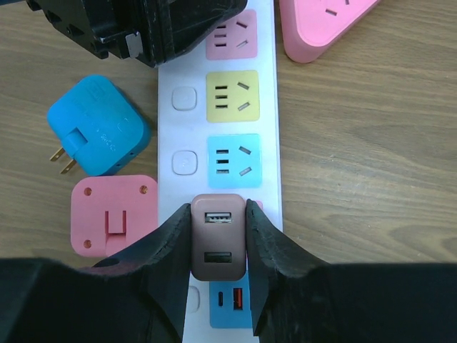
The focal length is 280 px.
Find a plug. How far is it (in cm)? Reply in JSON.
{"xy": [101, 130], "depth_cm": 18.6}
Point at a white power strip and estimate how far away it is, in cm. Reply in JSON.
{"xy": [198, 162], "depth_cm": 17.0}
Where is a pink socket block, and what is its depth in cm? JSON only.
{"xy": [113, 207], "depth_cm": 18.3}
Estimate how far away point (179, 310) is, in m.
0.097
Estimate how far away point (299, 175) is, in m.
0.193
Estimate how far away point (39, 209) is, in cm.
20.2
